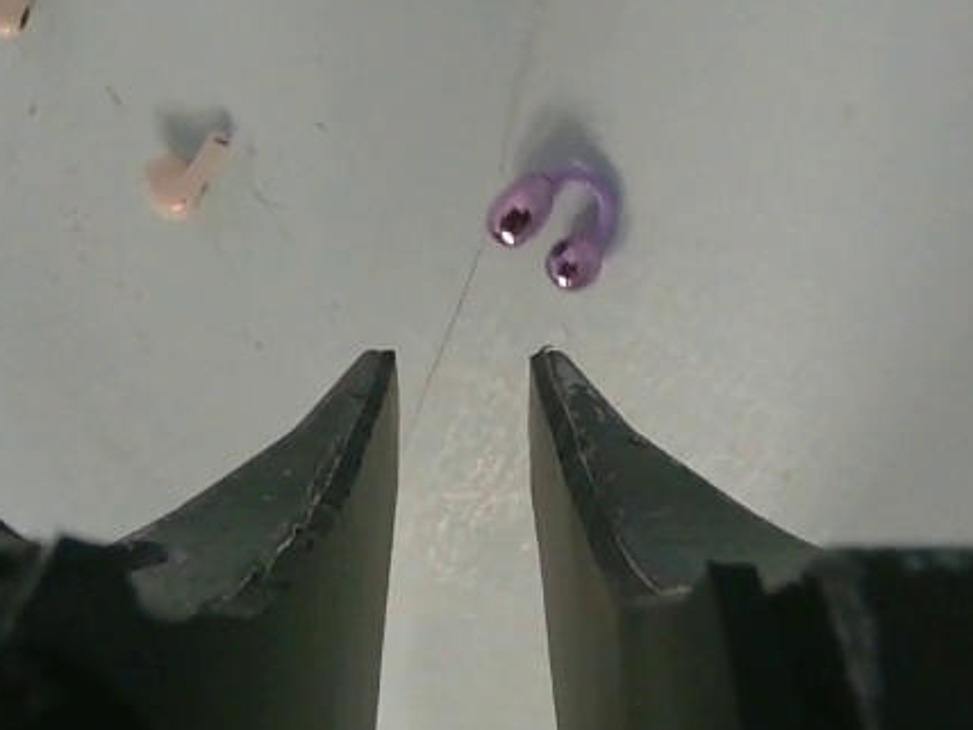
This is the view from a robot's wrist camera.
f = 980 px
If the robot grabbed at the view's centre and missed the glossy earbud seen at 173,180, on which side of the glossy earbud seen at 173,180 did that attempt land, right or left? -> Right.
Imagine looking back at the camera from the far side of the scene. Would the glossy earbud seen at 173,180 be on your right or left compared to the purple earbud seen at 521,205? -> Right.
